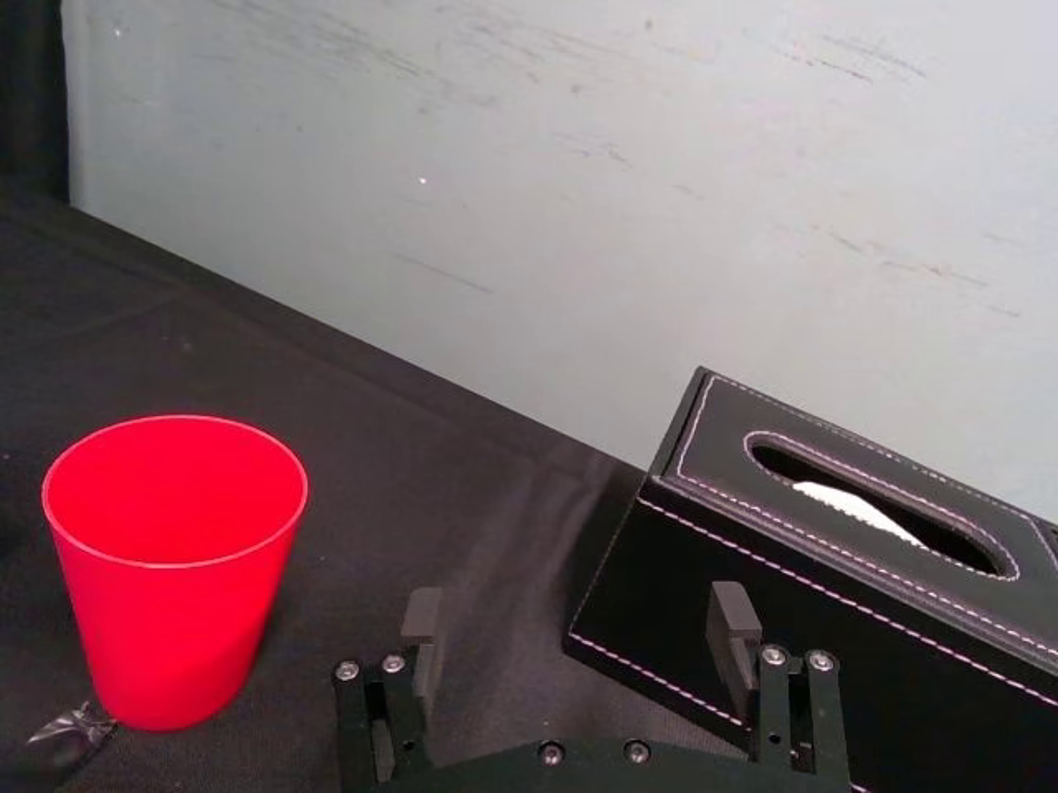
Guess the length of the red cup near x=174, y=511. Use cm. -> 9.3
